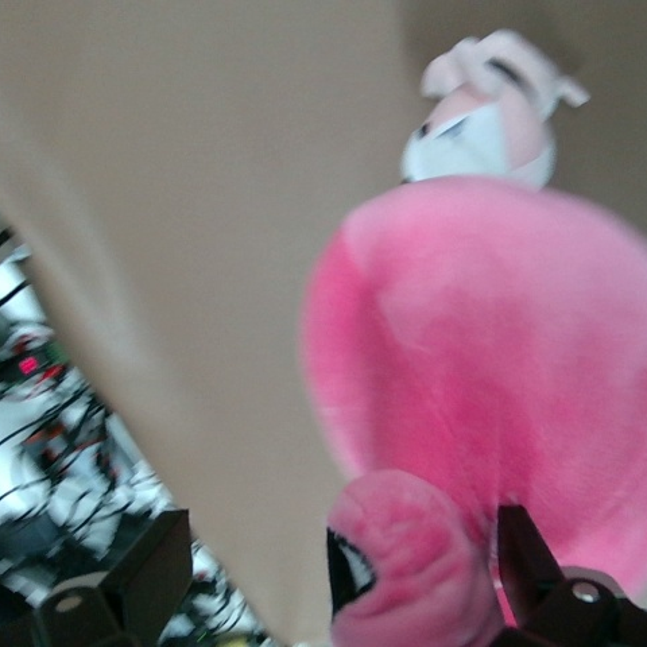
- Estimate the vertical offset, in the end effector's frame, from the end-effector axis to the pink toy near 508,349.
- Up 5.1 centimeters
- Where does the pink toy near 508,349 sit, left or right, with respect to the gripper?
- Right
- Robot, how far forward along the approach axis is the pink toy near 508,349 from your fingertips?
- 1.3 centimeters
